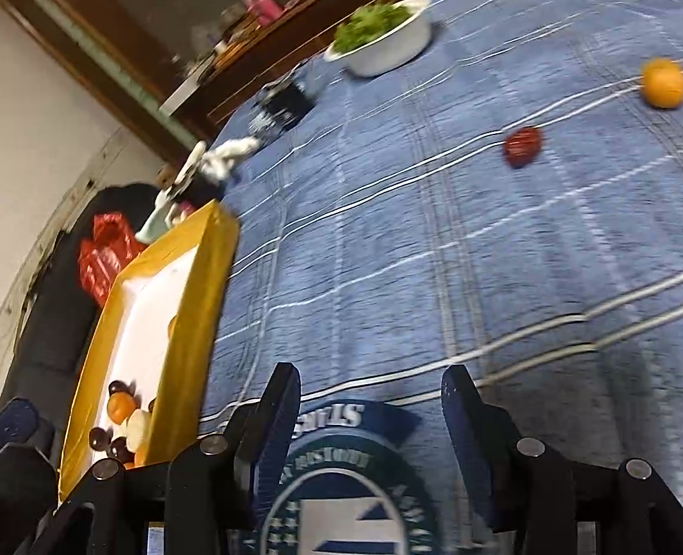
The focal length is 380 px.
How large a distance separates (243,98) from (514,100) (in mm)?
1249

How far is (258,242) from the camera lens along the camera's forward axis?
0.35 metres

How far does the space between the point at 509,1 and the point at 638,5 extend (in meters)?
0.18

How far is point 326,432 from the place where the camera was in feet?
0.61

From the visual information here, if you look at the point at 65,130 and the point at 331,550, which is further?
the point at 65,130

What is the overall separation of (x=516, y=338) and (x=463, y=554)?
9.5 cm

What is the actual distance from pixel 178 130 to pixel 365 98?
1541mm

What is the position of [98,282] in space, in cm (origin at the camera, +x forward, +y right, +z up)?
(91.7, -69.1, -1.6)

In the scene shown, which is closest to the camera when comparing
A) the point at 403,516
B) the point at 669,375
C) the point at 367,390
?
the point at 669,375

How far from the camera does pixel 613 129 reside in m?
0.17

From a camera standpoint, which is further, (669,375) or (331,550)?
(331,550)

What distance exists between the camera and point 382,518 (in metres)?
0.14

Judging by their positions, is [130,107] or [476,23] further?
[130,107]

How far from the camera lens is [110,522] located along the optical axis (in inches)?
2.02

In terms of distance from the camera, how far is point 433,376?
0.17m

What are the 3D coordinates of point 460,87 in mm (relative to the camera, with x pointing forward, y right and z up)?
(291, 102, 167)

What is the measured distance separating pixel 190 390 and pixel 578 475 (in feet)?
0.86

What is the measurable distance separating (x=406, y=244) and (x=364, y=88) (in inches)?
10.74

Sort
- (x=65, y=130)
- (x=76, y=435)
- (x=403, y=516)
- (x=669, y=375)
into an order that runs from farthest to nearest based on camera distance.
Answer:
(x=65, y=130), (x=76, y=435), (x=403, y=516), (x=669, y=375)

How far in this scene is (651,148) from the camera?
0.486ft

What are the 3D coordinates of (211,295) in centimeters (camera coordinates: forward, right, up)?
(32.0, -11.5, -1.6)

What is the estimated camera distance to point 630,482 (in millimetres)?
54

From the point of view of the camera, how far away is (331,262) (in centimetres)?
26.4
